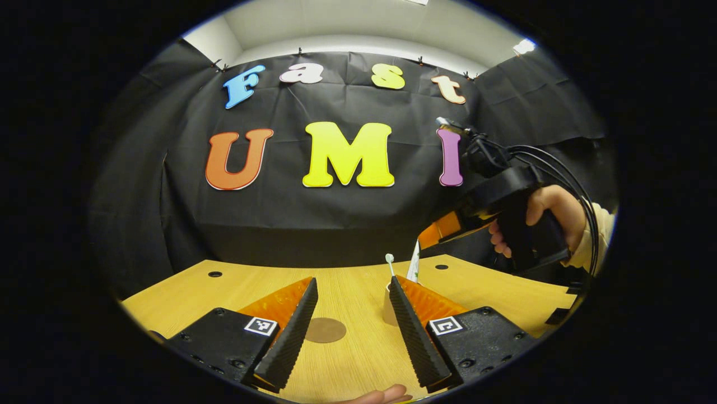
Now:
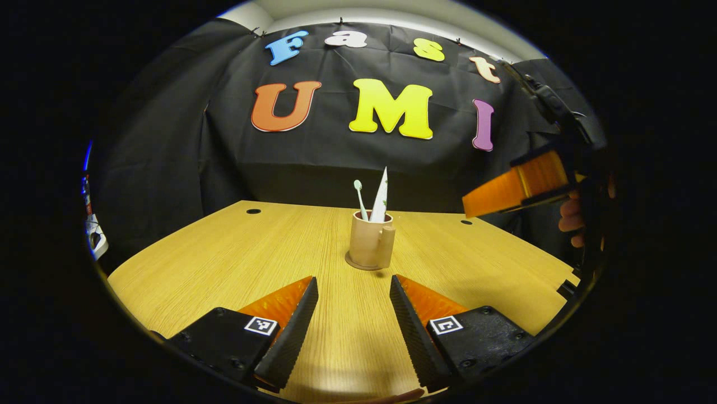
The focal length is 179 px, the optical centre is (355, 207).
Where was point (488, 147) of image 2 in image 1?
[457, 181]
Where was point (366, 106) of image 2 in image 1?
[319, 156]
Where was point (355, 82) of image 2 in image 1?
[307, 127]
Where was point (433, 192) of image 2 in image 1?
[402, 241]
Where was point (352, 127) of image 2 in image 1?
[305, 182]
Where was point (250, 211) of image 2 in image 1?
[212, 274]
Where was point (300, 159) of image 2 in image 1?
[255, 221]
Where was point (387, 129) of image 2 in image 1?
[344, 181]
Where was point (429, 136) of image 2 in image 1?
[390, 182]
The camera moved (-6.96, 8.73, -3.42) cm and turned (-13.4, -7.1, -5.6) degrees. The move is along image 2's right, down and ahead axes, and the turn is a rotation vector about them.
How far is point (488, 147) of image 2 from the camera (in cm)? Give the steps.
Match in image 1: (457, 181)
Lens distortion: too large to triangulate
Depth ~ 60.2 cm
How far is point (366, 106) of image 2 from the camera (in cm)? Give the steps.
Match in image 1: (319, 156)
Lens distortion: too large to triangulate
Depth ~ 58.9 cm
